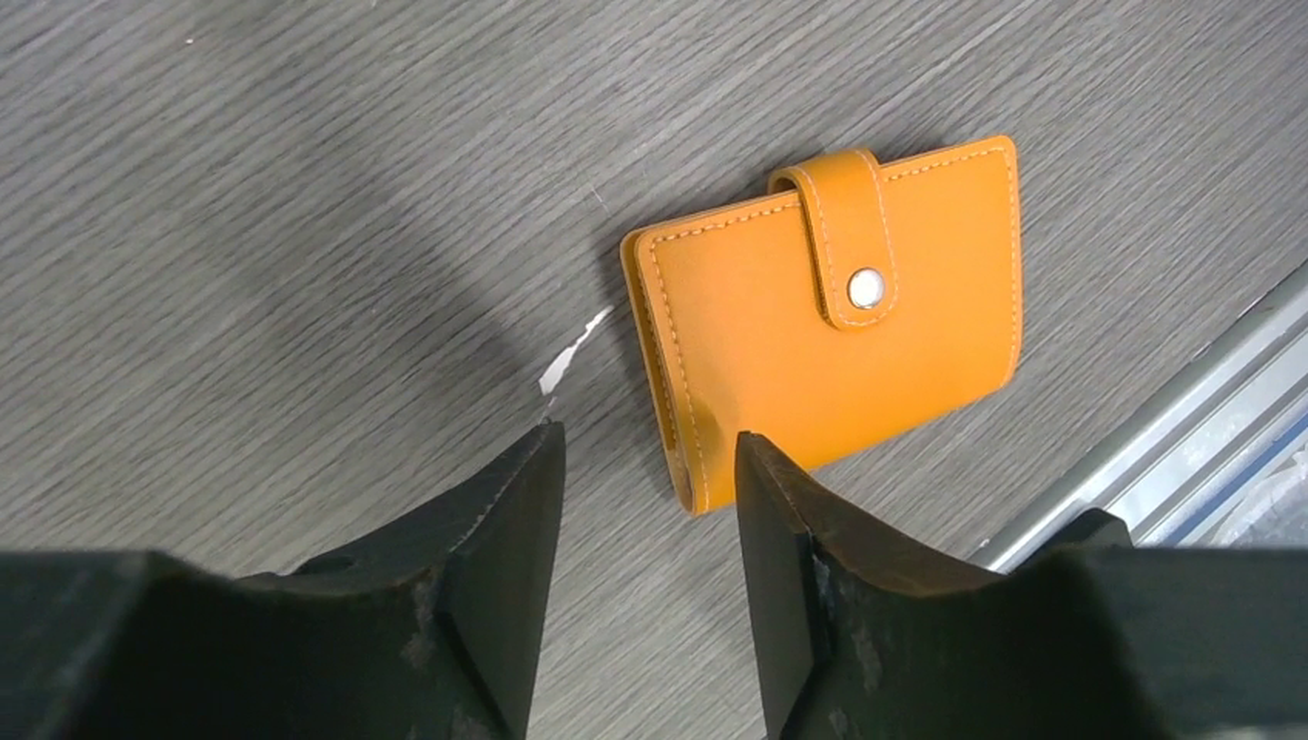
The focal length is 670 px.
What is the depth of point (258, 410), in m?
0.14
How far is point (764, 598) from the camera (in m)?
0.11
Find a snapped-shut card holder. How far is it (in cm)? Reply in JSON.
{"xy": [829, 293], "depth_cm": 16.0}
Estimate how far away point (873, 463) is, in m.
0.21
